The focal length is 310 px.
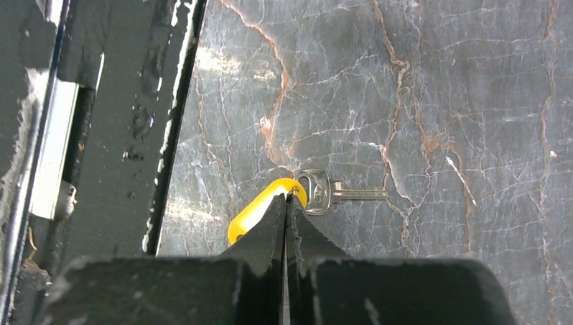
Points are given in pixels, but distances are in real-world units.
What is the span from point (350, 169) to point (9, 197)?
0.564 feet

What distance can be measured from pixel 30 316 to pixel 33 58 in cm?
12.8

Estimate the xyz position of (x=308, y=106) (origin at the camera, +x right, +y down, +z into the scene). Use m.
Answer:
(0.012, -0.030, 0.167)

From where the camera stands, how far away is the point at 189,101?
0.161 metres

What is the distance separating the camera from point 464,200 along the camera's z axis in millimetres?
176

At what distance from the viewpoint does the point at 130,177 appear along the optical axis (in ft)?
0.522

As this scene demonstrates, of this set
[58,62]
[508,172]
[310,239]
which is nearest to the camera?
[310,239]

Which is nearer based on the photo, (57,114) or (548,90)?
(57,114)

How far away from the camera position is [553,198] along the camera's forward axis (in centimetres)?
18.1

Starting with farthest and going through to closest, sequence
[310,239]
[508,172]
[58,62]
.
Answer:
[508,172], [58,62], [310,239]

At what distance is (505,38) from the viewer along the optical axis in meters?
0.175

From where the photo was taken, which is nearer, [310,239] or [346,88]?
[310,239]

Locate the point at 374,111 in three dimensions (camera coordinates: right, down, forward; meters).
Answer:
(0.048, -0.028, 0.170)

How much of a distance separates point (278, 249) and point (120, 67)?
0.427 ft

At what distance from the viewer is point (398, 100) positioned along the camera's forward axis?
17.1 cm

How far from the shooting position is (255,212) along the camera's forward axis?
159 millimetres

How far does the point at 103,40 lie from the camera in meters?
0.155

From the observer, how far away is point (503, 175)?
17.8 cm

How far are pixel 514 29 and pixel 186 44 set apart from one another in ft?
0.600

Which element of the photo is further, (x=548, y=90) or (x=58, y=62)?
(x=548, y=90)

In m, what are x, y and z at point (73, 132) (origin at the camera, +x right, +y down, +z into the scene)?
(-0.107, -0.015, 0.155)

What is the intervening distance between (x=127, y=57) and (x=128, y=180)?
6.2 cm

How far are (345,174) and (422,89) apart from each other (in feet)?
0.210
